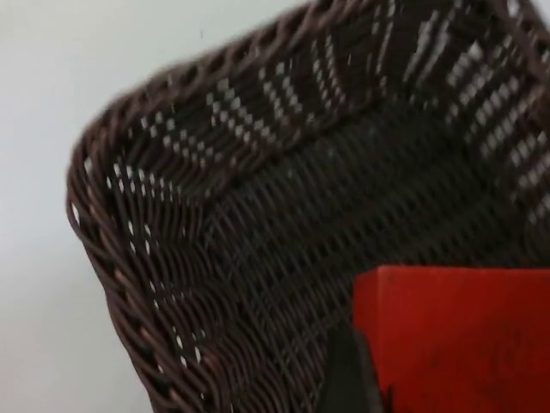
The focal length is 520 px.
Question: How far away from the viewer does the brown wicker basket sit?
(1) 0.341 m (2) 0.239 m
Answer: 2

